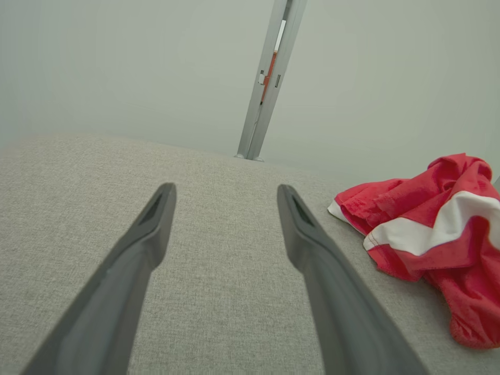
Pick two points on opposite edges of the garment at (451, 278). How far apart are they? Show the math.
Actual size: about 16.5 cm
Edge pixels: (404, 179), (484, 348)
Size in the image = sqrt((484 - 404)^2 + (348 - 179)^2) = 187 px
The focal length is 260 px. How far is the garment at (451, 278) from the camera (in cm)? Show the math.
Depth = focal length * actual size / size in the image = 260 * 16.5 / 187 = 22.9 cm
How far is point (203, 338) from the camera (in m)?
0.189
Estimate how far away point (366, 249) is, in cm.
30.1
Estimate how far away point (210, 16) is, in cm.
63.9
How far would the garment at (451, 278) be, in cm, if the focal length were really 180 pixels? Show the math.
Depth = focal length * actual size / size in the image = 180 * 16.5 / 187 = 15.9 cm
